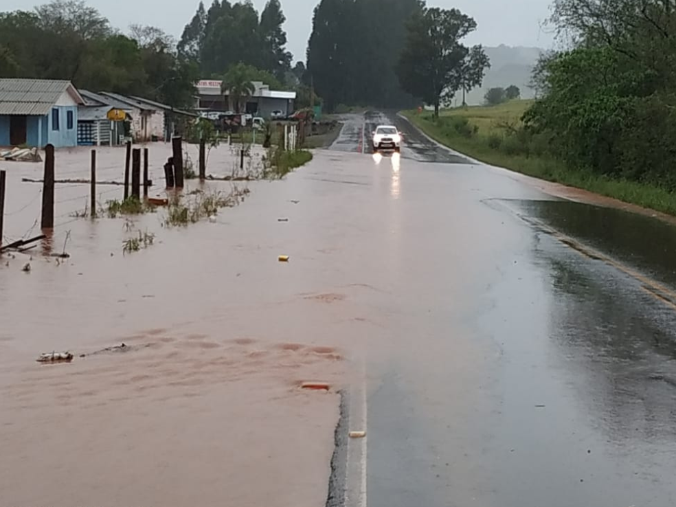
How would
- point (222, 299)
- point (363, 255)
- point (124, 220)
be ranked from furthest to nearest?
point (124, 220) → point (363, 255) → point (222, 299)

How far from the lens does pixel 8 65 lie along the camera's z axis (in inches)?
3106

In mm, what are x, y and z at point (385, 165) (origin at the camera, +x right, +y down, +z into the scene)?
(2064, -3786, 47408)

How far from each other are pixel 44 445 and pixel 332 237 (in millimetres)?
12231

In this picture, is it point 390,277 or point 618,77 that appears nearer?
point 390,277

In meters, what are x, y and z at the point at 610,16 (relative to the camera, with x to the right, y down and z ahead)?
(9.79, -8.50, 39.29)

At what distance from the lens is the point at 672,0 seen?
3706cm

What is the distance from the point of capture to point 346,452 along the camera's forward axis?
6572 millimetres

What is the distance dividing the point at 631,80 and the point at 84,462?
33.0 m

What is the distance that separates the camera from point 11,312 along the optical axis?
36.5 ft

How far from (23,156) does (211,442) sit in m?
45.0

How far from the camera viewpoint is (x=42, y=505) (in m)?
5.58

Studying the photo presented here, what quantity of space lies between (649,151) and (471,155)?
1044 inches

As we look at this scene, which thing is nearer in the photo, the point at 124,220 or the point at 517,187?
the point at 124,220

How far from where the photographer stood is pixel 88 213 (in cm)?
2204

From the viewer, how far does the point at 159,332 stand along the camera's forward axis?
10217 mm

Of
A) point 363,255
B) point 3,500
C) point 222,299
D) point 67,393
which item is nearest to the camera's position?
point 3,500

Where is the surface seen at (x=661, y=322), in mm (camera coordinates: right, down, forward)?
(3224, 687, 10920)

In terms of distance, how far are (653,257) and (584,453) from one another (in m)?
10.8

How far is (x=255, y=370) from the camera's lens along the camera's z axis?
28.8 feet

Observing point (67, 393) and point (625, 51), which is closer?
point (67, 393)

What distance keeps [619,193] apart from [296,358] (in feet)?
80.1

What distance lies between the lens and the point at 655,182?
33.7 m
